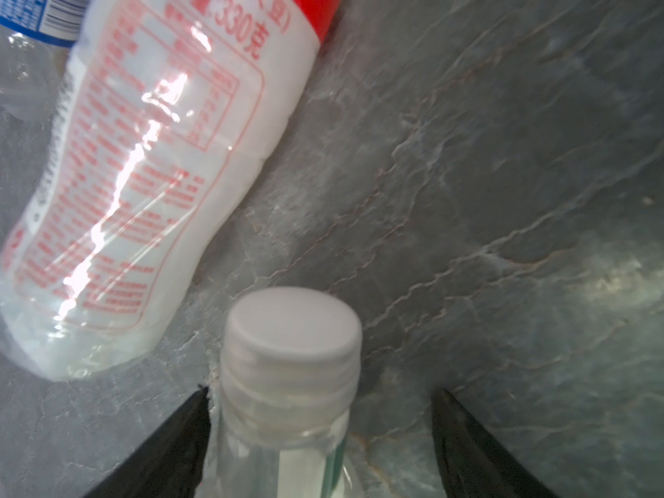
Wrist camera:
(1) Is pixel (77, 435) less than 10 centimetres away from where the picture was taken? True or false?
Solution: false
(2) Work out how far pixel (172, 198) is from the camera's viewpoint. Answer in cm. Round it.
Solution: 7 centimetres
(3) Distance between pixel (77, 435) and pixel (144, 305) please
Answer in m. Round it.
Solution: 0.24 metres
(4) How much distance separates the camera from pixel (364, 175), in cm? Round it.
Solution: 10 centimetres
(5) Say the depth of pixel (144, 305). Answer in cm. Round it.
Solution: 9 centimetres
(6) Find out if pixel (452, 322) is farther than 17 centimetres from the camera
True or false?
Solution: false
